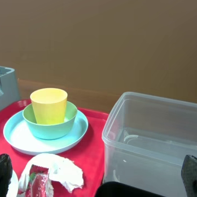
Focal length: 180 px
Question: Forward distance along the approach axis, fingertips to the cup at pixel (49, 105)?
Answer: Around 24.2 cm

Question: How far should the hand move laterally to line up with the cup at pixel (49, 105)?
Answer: 9.6 cm left

